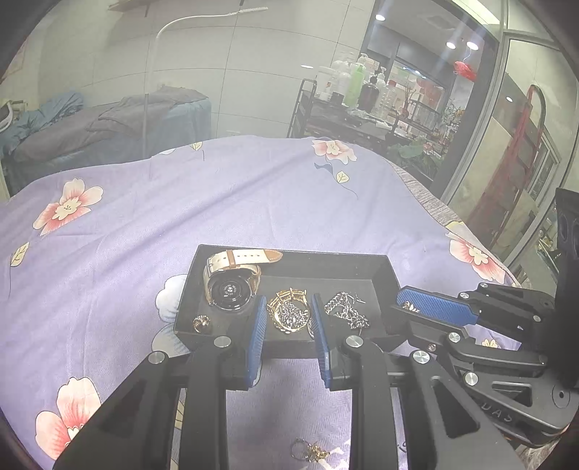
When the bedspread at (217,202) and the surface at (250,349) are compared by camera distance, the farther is the bedspread at (217,202).
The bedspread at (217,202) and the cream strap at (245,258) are 0.149 m apart.
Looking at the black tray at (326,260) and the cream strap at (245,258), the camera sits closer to the cream strap.
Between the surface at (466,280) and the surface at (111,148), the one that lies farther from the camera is the surface at (111,148).
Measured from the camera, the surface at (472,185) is 1.282 m away.
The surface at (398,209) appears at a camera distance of 0.390 m.
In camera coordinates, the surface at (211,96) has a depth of 1.084 m.
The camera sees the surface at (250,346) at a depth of 0.076 m.
